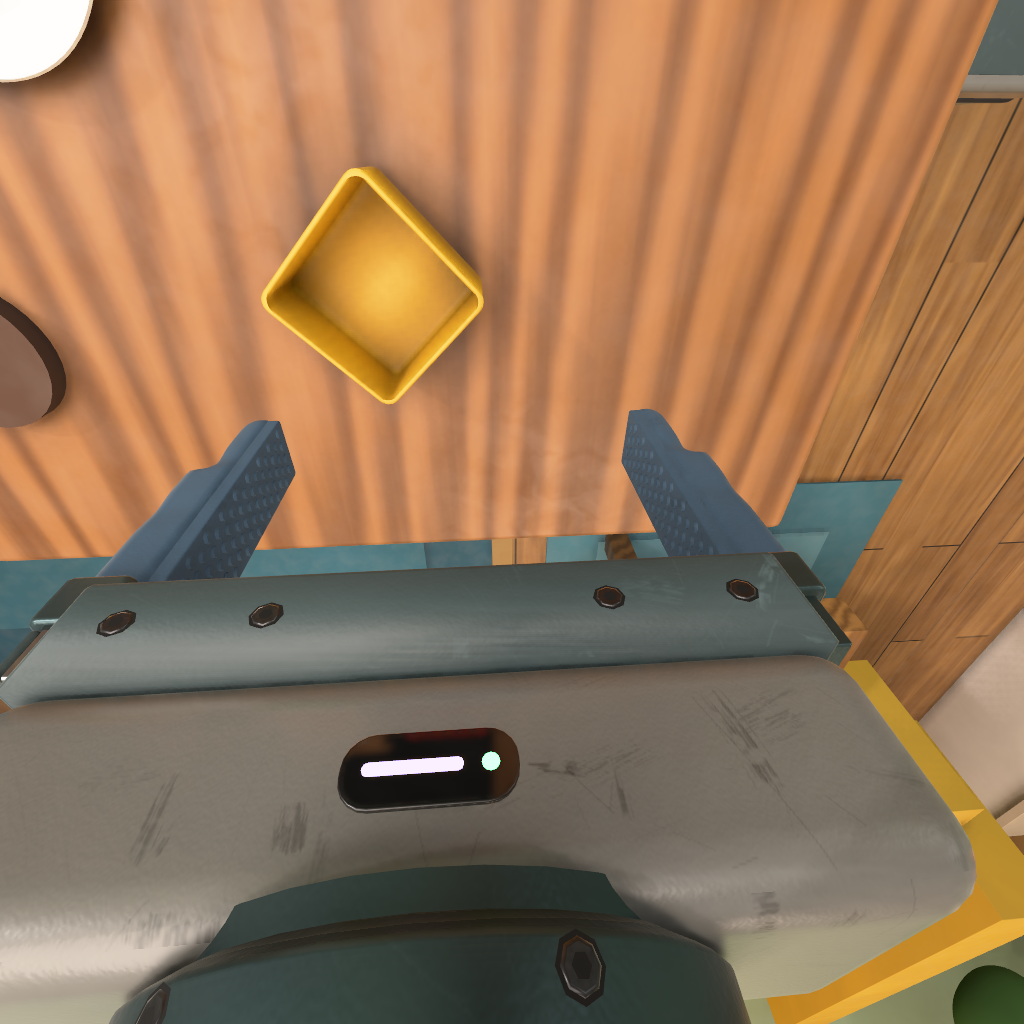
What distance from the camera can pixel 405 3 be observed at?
235mm

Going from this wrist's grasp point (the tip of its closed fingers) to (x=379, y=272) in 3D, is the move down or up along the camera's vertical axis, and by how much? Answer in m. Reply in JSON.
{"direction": "up", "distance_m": 0.125}

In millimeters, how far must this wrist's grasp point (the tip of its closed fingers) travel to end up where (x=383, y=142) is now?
214

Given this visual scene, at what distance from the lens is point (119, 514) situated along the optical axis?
0.394 meters

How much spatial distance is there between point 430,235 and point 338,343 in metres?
0.088

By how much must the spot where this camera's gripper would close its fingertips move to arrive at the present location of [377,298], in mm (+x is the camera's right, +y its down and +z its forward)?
(-69, -113, 148)

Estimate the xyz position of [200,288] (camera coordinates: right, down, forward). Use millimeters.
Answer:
(-194, -139, 301)

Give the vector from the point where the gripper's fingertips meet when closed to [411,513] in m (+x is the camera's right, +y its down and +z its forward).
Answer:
(-0.069, 0.025, 0.253)

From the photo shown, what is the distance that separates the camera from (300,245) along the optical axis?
24.8 centimetres

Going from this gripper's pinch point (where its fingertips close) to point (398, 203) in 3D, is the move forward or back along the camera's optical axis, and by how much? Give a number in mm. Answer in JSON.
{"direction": "forward", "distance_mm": 86}

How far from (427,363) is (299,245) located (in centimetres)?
8.6

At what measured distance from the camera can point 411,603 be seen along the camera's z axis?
72 mm

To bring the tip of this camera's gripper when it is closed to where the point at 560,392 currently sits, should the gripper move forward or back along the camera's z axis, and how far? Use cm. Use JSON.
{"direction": "forward", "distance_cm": 19.8}

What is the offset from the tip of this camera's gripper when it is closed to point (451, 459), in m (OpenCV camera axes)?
(-0.031, -0.019, 0.225)

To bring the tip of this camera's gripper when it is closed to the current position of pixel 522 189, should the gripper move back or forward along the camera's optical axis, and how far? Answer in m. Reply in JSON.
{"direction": "forward", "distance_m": 0.122}

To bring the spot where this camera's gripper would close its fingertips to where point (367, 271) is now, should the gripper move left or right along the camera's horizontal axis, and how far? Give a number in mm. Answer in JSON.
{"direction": "left", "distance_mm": 72}

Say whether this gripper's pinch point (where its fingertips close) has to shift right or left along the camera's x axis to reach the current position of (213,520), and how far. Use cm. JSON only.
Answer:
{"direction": "left", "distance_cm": 5.2}

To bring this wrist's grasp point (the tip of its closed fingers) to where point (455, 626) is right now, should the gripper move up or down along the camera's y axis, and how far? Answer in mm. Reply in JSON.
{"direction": "down", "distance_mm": 40}

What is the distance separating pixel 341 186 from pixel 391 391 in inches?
4.39

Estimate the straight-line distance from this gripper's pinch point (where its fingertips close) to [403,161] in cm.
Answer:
20.9
